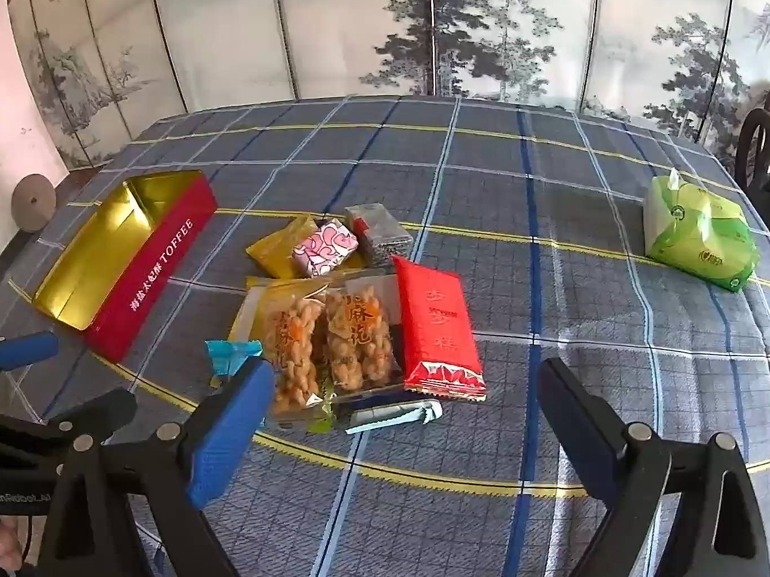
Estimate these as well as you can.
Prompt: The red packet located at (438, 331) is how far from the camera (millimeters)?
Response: 215

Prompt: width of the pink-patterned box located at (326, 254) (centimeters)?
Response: 3.3

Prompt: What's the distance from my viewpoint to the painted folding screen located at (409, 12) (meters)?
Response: 0.792

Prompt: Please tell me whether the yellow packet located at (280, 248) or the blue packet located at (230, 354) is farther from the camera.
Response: yellow packet

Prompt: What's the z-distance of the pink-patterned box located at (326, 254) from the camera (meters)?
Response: 0.259

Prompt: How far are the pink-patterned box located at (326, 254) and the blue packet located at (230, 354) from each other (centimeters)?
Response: 10.4

